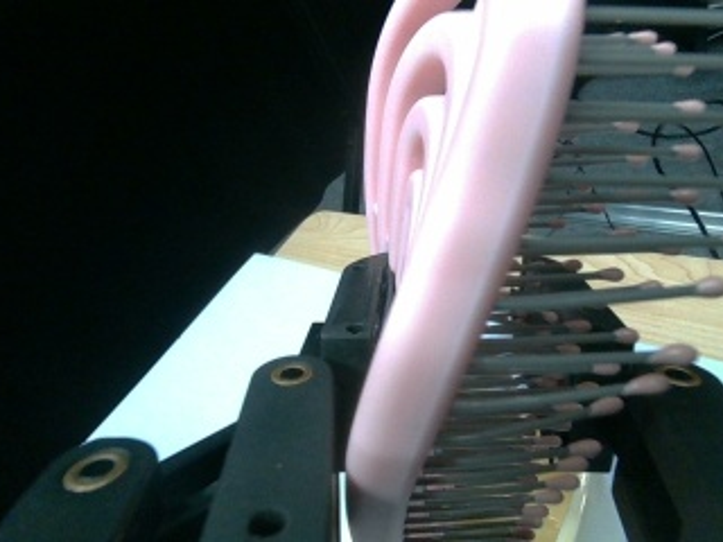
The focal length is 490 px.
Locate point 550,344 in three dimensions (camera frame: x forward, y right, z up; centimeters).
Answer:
(7.1, 2.8, -1.1)

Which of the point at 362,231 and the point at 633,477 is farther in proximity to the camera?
the point at 362,231

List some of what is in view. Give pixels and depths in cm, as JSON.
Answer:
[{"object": "hairbrush", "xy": [459, 281], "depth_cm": 5.0}]

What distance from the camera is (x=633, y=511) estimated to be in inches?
2.48

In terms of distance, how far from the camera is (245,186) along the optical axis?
1.082 meters

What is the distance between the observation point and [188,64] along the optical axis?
95.1cm

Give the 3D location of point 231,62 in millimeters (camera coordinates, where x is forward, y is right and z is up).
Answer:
(1007, -258, 419)

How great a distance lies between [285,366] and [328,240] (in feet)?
1.632

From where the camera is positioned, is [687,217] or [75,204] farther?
[687,217]

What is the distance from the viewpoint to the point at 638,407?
0.064 metres

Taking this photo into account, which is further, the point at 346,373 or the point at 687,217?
the point at 687,217

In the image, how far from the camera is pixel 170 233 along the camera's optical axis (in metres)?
1.015

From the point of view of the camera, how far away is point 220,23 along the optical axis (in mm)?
977

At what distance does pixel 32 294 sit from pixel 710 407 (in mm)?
1037

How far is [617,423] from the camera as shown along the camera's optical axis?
0.224ft

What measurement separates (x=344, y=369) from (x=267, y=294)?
449mm

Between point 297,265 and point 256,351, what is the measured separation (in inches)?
4.28

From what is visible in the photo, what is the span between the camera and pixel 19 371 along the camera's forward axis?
0.915 metres
